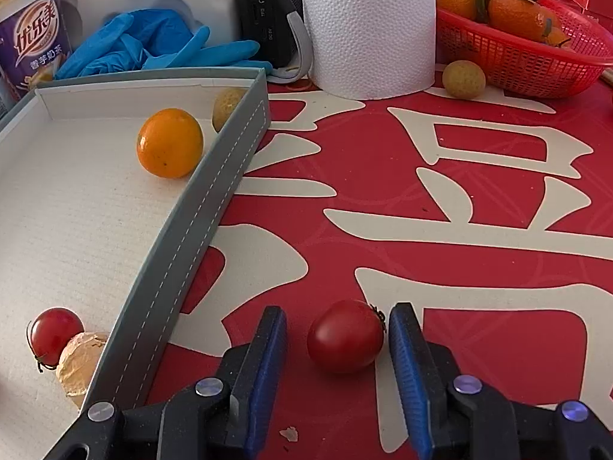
What's the actual width across the red cherry tomato at pixel [345, 336]?
A: 4.7 cm
B: 2.4 cm
B: 2.4 cm
Which of these two is further from the camera: the paper roll at pixel [367, 12], the red cherry tomato at pixel [345, 336]?
A: the red cherry tomato
B: the paper roll
B: the paper roll
Looking at this photo, what's the depth of the grey tray at pixel [200, 199]?
A: 54.9 cm
B: 13.5 cm
C: 27.2 cm
B: 13.5 cm
